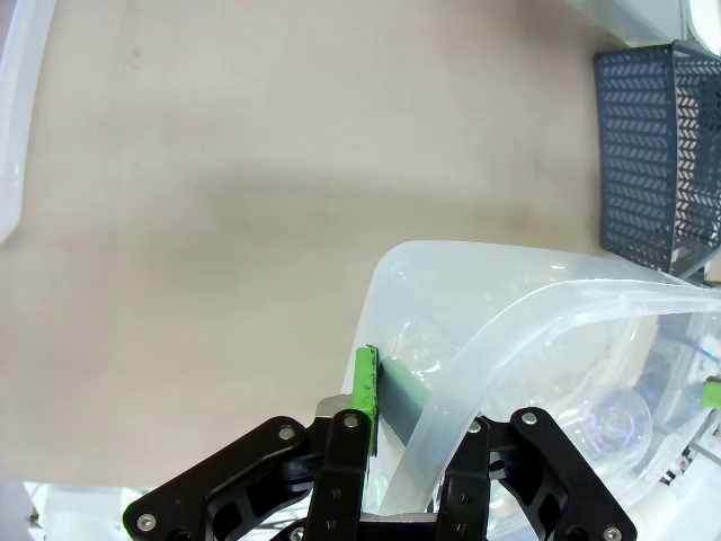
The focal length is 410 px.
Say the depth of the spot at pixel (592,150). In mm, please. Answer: Looks like 457 millimeters.
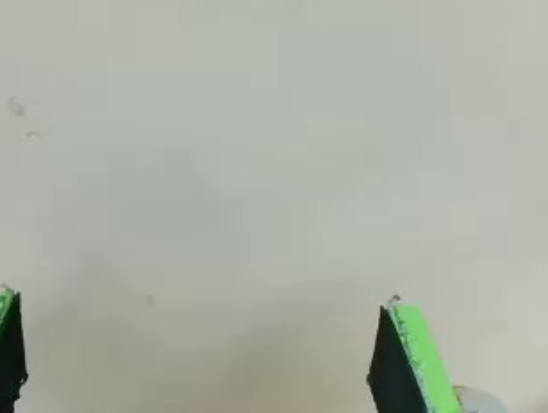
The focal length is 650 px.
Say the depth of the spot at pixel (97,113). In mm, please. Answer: Looks like 238 millimeters.
